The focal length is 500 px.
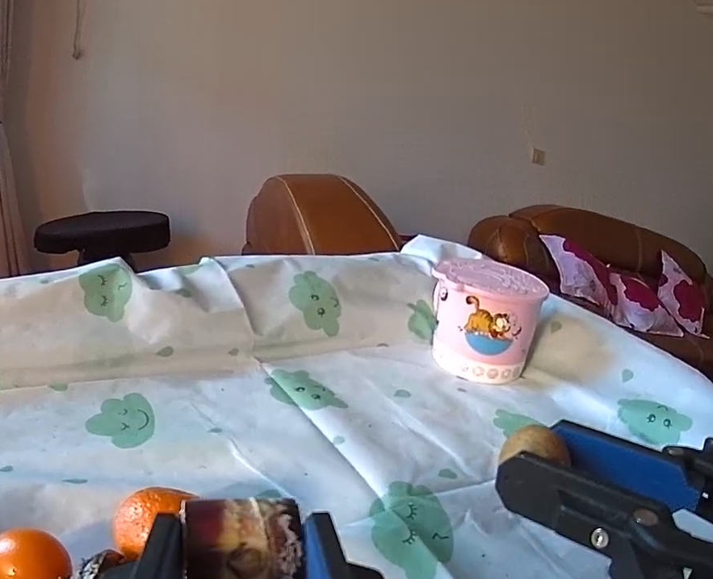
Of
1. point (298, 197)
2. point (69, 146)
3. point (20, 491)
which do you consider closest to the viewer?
point (20, 491)

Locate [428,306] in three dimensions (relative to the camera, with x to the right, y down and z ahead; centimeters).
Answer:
(7.3, 1.5, 49.9)

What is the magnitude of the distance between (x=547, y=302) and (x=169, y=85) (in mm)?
2272

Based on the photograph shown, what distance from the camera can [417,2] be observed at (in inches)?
93.35

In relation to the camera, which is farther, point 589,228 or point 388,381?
point 589,228

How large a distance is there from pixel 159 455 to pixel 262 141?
2.33 metres

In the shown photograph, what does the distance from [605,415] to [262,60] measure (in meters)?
2.38

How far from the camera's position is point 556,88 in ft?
8.76

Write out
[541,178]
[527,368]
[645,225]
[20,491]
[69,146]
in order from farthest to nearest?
1. [645,225]
2. [541,178]
3. [69,146]
4. [527,368]
5. [20,491]

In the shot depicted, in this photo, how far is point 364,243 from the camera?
4.450 ft

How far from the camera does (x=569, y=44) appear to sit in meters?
2.61

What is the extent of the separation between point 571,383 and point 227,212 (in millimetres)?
2255

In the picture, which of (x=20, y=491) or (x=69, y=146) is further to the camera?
(x=69, y=146)

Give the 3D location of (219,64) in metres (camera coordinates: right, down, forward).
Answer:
(-0.604, -1.155, 2.234)

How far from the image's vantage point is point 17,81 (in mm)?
1904

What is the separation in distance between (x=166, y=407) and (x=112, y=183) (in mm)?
2319

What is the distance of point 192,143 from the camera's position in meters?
2.31

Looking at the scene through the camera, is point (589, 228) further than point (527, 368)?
Yes

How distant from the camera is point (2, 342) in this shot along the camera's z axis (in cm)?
29.3

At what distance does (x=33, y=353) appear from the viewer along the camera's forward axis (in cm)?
30.0

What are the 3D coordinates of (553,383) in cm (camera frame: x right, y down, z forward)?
(17.9, 7.3, 41.2)

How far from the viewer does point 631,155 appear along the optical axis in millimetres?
2909

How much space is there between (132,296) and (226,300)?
0.08 meters
